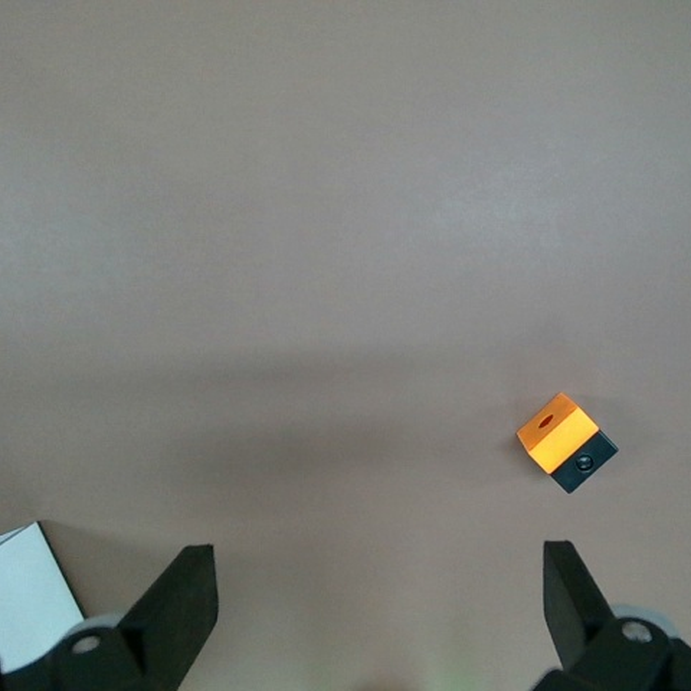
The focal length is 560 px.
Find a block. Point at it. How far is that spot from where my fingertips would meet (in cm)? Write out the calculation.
Where the fingertips would meet: pixel (379, 550), depth ≈ 16.4 cm
Block: pixel (562, 438), depth ≈ 57.0 cm
Ahead = object depth - fingertip depth = 57.0 - 16.4 = 40.6 cm
Right of the fingertips ≈ 16.0 cm
Down from the fingertips ≈ 3.3 cm
Total distance = sqrt(ahead^2 + right^2 + down^2) = sqrt(40.6^2 + 16.0^2 + 3.3^2) = 43.8 cm
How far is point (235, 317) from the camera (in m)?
0.63
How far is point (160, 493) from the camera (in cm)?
66.4
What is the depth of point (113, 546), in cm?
67.4
